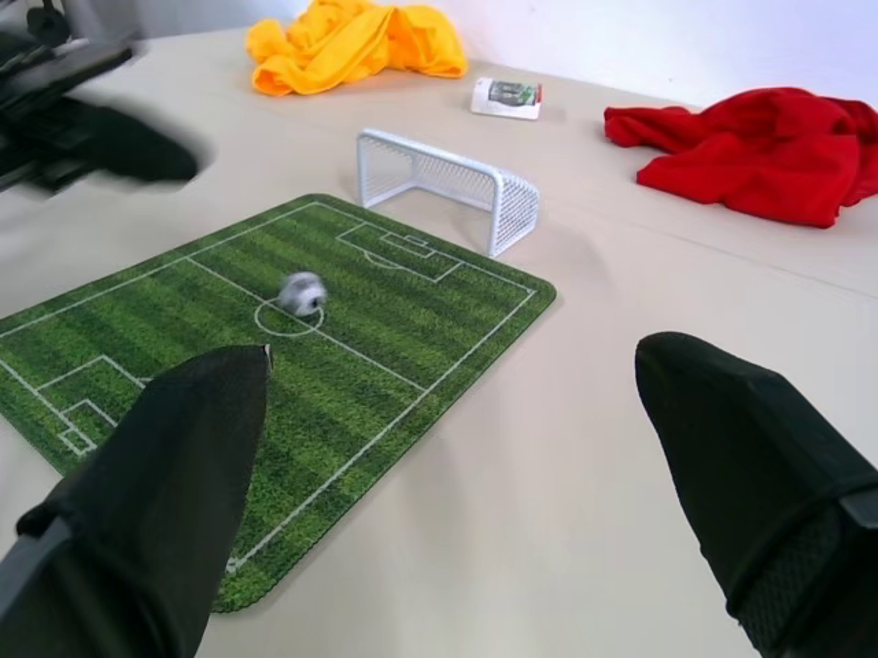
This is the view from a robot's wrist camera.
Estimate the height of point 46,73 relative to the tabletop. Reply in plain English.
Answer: Point 46,73 is 108 mm above the tabletop.
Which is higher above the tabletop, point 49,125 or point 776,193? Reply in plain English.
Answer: Of point 49,125 and point 776,193, point 49,125 is higher.
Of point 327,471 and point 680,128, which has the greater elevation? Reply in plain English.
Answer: The one that's higher is point 680,128.
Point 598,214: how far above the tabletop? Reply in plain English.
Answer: Measured up from the tabletop, point 598,214 is at 0 mm.
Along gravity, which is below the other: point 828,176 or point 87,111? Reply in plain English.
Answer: Of point 828,176 and point 87,111, point 828,176 is lower.
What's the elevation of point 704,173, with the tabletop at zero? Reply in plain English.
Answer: Relative to the tabletop, the height of point 704,173 is 19 mm.
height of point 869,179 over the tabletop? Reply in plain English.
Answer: Measured up from the tabletop, point 869,179 is at 32 mm.
